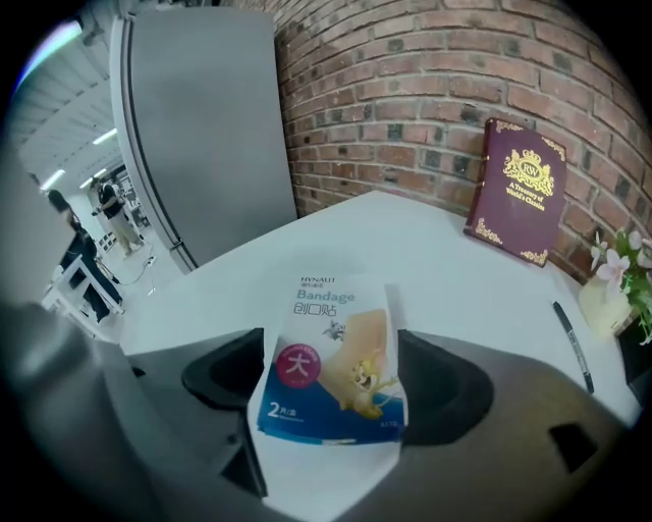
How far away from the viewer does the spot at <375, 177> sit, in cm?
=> roughly 41.8 cm
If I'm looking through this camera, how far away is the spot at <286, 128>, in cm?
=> roughly 56.1 cm
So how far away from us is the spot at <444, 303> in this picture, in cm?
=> roughly 13.8 cm
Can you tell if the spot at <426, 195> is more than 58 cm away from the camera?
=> no
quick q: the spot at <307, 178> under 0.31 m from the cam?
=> no
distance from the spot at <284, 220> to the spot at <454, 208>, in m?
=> roughly 0.641 m
